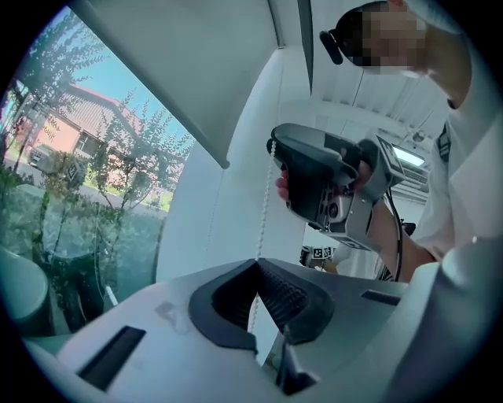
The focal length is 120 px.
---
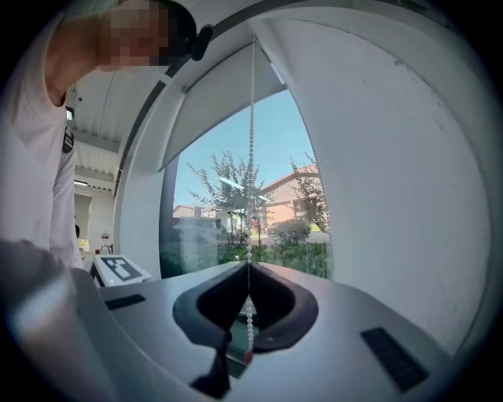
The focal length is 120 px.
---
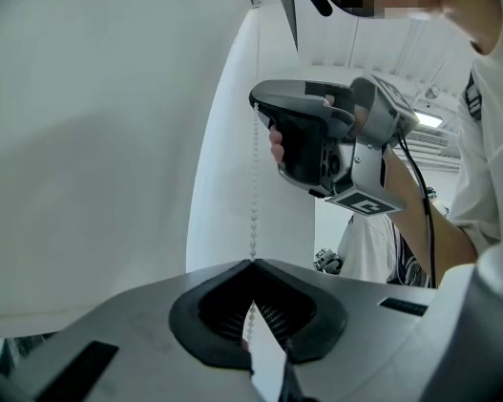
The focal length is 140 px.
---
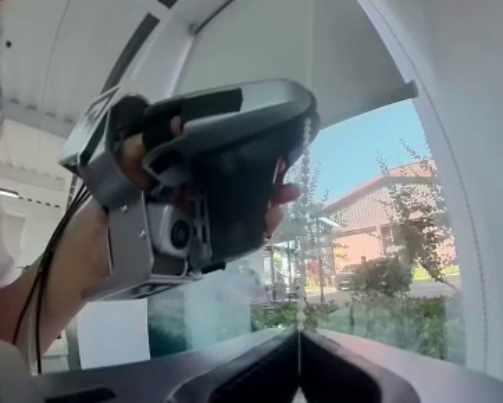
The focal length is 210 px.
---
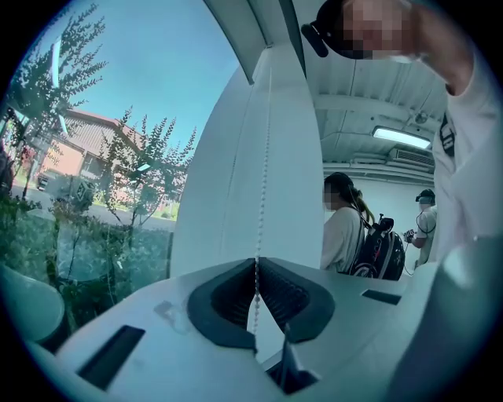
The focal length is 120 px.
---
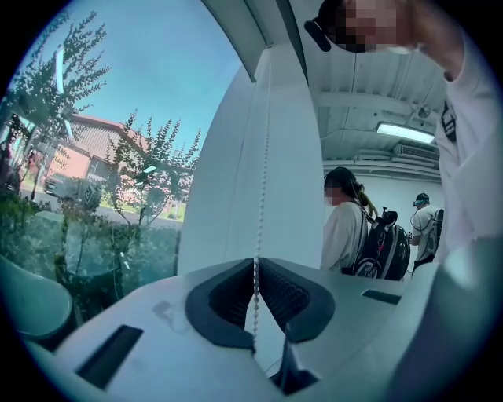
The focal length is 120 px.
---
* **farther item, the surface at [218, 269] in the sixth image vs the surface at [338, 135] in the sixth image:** The surface at [338, 135] in the sixth image
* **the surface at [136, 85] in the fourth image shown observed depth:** 0.76 m
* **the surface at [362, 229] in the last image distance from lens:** 0.44 m
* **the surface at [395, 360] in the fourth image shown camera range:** 0.05 m
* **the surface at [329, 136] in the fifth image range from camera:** 1.79 m
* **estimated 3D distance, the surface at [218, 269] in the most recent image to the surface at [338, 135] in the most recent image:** 2.61 m
